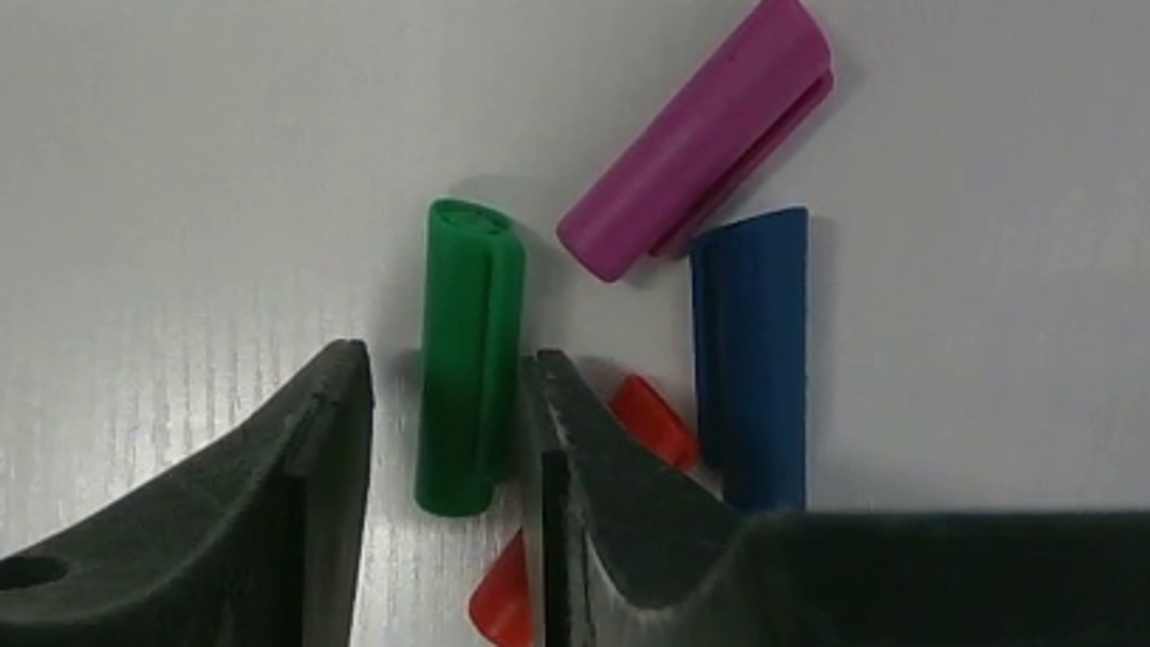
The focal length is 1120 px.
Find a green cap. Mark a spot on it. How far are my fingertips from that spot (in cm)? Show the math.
Where the fingertips would meet: at (464, 358), depth: about 14.9 cm
Green cap: at (476, 252), depth: about 14.2 cm
Ahead = object depth - fingertip depth = 14.2 - 14.9 = -0.7 cm
Right of the fingertips: about 0.2 cm
Down from the fingertips: about -1.4 cm
Distance = sqrt(ahead^2 + right^2 + down^2) = sqrt((-0.7)^2 + 0.2^2 + (-1.4)^2) = 1.6 cm
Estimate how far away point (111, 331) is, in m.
0.160
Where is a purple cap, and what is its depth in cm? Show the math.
Position in the image: (758, 86)
Edges: (588, 269), (815, 25)
Span in pixels = sqrt((815 - 588)^2 + (269 - 25)^2) = 333 px
Actual span: about 4.1 cm
Distance from the camera = focal length * actual span / span in pixels = 1120 * 4.1 / 333 = 13.8 cm
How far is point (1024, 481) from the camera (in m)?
0.147
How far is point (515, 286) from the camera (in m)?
0.145
